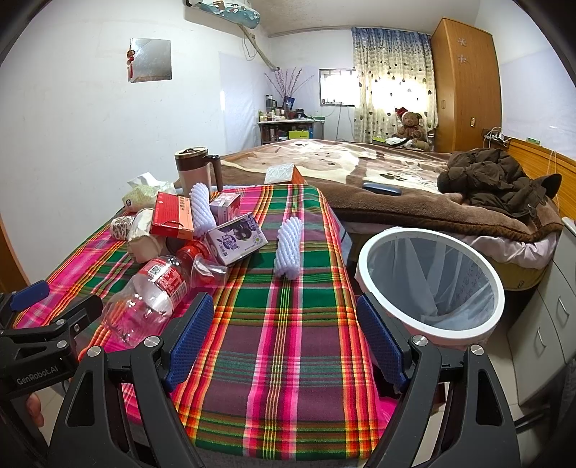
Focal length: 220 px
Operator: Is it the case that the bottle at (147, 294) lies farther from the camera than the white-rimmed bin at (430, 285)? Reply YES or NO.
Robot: NO
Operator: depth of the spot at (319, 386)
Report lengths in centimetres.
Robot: 15.2 cm or so.
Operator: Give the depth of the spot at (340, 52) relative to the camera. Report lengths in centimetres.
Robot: Depth: 196.1 cm.
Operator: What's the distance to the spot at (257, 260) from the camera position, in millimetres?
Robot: Estimated at 313 mm.
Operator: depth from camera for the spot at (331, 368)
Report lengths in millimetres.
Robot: 165 mm from the camera.
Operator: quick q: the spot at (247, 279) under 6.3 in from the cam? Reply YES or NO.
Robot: NO
